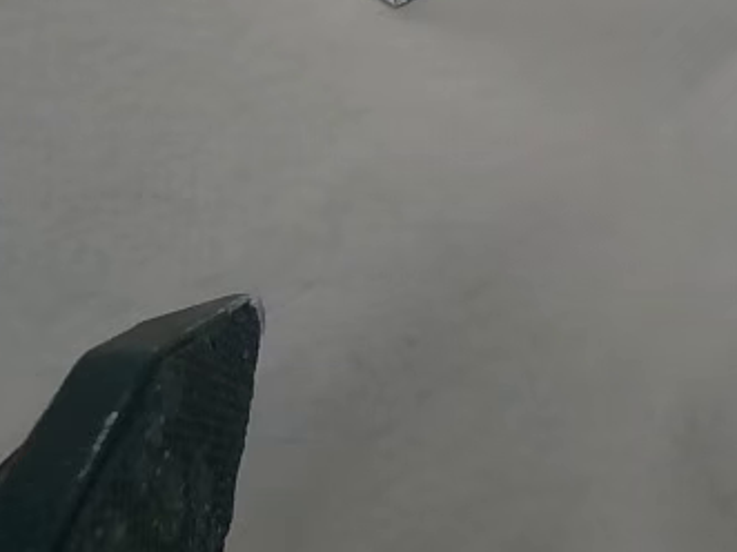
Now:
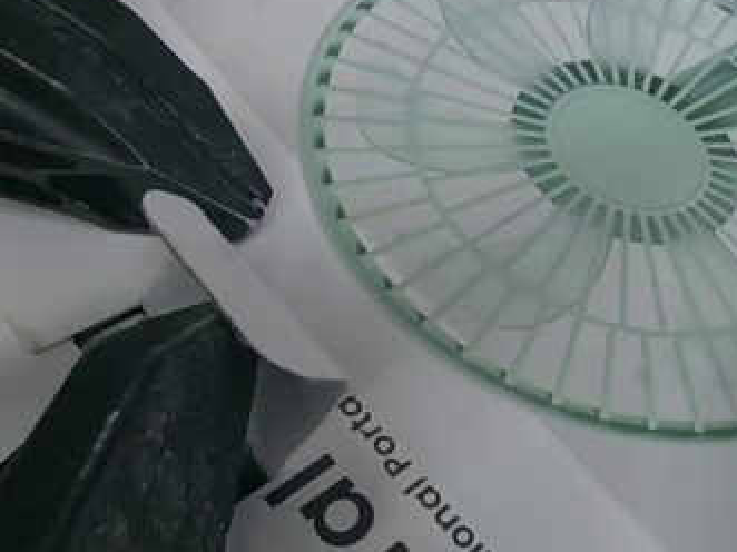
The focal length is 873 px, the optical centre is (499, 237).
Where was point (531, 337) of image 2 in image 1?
out of view
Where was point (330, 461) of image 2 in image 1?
out of view
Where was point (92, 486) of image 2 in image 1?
on the gripper
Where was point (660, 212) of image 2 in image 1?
out of view
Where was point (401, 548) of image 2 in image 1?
out of view
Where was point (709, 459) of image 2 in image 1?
out of view
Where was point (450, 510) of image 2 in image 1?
out of view
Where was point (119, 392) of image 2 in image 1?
on the gripper
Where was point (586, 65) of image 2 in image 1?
out of view
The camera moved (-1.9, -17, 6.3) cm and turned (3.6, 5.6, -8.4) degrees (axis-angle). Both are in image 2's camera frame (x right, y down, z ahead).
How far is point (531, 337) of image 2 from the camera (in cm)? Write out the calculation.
In image 1: out of view, so can't triangulate
Depth by eye ≈ 12.5 cm
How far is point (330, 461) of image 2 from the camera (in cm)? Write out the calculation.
In image 1: out of view, so can't triangulate
Depth by eye ≈ 10.7 cm
